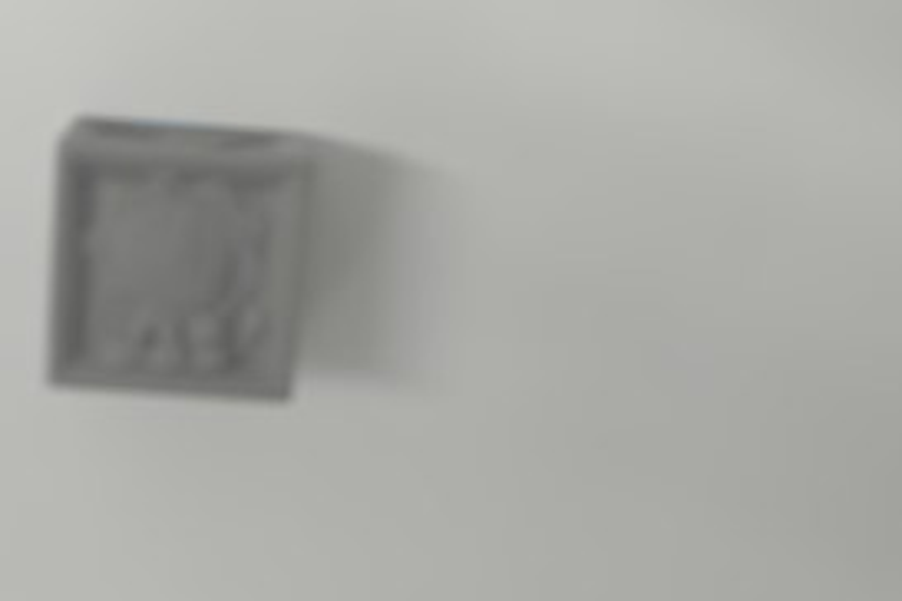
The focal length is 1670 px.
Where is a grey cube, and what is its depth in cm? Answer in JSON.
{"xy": [180, 216], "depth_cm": 35.5}
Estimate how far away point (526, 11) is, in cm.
39.2
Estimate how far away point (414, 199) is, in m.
0.40
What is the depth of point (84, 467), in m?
0.42
